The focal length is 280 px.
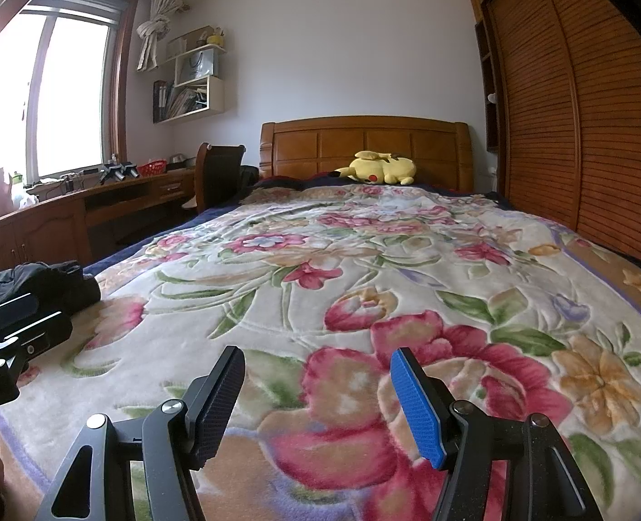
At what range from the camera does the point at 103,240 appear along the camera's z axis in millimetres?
1068

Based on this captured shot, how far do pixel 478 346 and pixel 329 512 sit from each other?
21.0 centimetres

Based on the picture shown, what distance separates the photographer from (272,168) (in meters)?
1.78

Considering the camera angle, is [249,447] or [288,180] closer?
[249,447]

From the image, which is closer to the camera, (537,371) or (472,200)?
(537,371)

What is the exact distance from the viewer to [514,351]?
0.22 metres

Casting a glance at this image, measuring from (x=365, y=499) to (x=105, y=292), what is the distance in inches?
20.36

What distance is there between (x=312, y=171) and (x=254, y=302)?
1.51m

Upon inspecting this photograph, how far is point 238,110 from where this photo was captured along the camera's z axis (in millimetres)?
1788

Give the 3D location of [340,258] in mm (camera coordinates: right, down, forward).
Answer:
(36, -3, 507)

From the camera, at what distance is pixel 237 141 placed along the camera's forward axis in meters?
1.87

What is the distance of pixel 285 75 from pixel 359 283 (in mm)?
1862

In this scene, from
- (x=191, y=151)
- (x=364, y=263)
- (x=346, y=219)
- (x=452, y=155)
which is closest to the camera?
(x=364, y=263)

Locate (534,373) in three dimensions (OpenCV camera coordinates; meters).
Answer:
(0.199, 0.100, 0.187)

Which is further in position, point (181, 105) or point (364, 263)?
point (181, 105)

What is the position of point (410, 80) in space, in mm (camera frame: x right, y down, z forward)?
(602, -1222, 1531)

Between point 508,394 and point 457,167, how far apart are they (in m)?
1.72

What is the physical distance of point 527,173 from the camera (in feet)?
3.30

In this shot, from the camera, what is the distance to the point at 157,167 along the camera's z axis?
1.54 m

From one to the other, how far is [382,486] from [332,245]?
0.49 meters

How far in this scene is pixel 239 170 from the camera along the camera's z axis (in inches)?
59.48

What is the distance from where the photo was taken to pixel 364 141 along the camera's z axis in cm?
165.1

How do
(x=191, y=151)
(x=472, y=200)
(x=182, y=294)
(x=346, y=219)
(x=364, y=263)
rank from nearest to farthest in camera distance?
(x=182, y=294)
(x=364, y=263)
(x=346, y=219)
(x=472, y=200)
(x=191, y=151)
